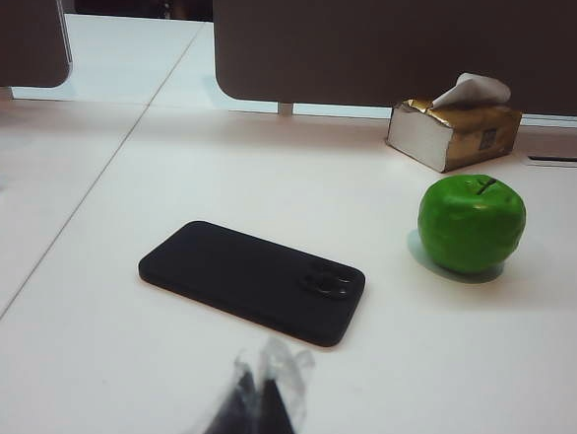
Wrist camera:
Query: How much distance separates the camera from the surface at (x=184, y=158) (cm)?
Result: 52.3 cm.
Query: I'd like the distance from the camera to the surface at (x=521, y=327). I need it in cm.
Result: 31.7 cm.
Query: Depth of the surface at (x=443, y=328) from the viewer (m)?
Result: 0.312 m.
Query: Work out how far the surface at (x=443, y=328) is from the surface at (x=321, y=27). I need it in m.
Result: 0.439 m.
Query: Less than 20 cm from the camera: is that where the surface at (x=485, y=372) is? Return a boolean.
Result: False
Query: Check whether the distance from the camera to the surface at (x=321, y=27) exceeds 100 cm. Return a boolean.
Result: False
